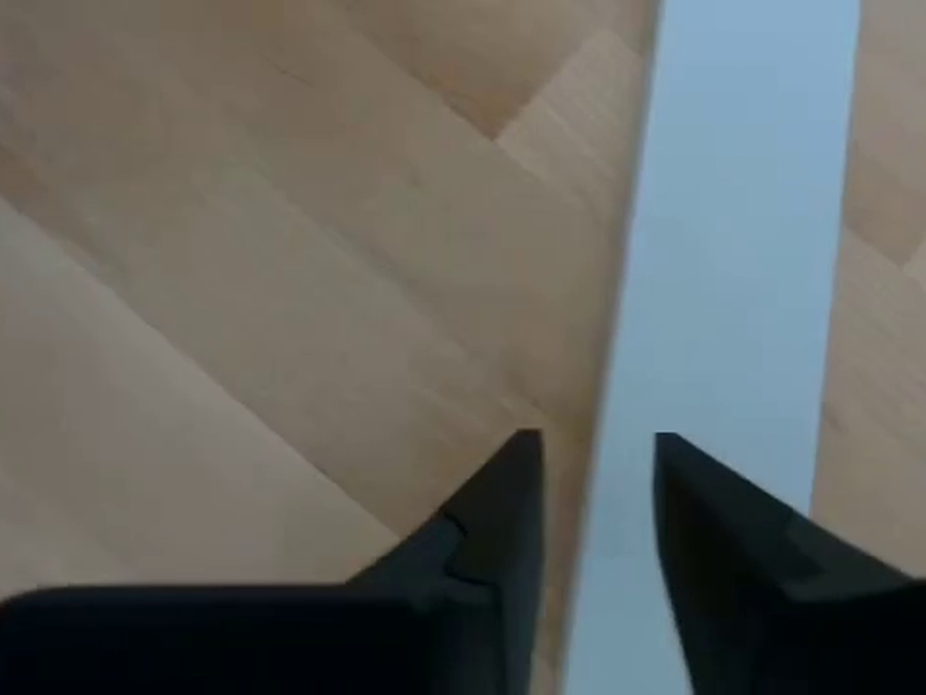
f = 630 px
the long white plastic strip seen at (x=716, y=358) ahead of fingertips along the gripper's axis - 49 mm.
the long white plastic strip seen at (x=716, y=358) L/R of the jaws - Right.
